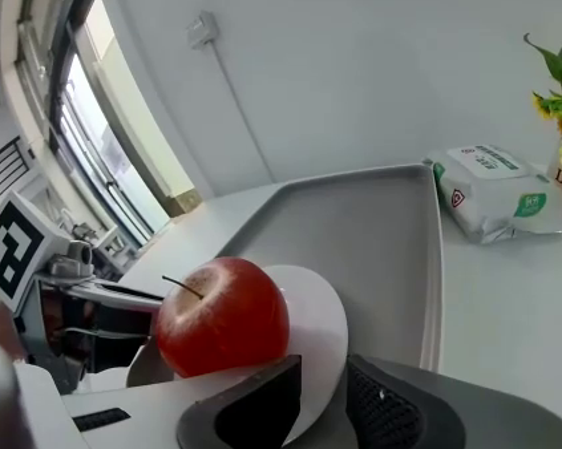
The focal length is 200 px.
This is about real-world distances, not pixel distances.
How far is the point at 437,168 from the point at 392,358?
0.225 meters

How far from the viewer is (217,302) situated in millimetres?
107

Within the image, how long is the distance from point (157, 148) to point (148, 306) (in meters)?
1.565

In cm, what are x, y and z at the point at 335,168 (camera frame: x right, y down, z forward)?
(14.9, -16.2, 55.1)

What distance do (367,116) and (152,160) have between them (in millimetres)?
1598

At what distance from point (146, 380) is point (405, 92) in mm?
643

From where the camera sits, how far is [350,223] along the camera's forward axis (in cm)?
22.8

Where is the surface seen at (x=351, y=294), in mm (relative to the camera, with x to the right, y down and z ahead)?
(56, 55, 147)

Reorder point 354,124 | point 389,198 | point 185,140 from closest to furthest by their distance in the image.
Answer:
point 389,198 < point 354,124 < point 185,140

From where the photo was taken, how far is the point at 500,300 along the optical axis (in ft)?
0.274

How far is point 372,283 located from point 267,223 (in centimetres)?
20.2

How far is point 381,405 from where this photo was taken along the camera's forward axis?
0.160 ft

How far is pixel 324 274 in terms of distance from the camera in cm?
17.9

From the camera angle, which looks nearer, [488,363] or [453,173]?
[488,363]

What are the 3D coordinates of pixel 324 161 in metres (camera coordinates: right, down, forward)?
(0.119, -0.181, 0.557)

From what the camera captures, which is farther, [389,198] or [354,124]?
[354,124]

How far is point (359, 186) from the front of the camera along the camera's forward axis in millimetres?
297

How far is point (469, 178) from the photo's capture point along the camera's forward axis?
0.500 ft

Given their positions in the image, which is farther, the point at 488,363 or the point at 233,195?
the point at 233,195

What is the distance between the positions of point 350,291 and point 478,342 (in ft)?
0.333

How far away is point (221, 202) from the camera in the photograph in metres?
0.696

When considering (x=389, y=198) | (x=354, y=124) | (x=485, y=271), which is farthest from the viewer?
(x=354, y=124)

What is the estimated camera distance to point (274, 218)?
324mm
